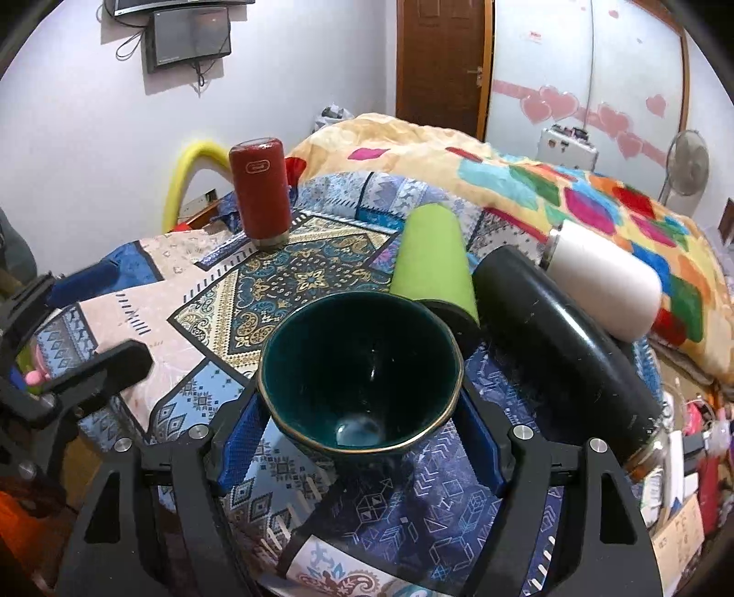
The surface at (236,143) vs the surface at (383,470), which is nearer the lens? the surface at (383,470)
Give me the depth of the surface at (464,327). 15.9 centimetres
For the log: distance between the surface at (464,327) and the surface at (236,321)? 18.5 centimetres
